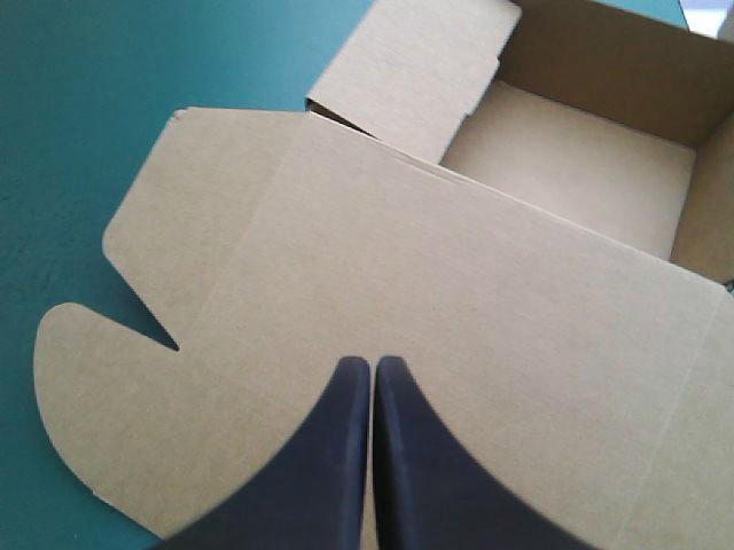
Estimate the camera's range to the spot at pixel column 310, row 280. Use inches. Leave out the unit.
14.4
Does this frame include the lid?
yes
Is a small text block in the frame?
no
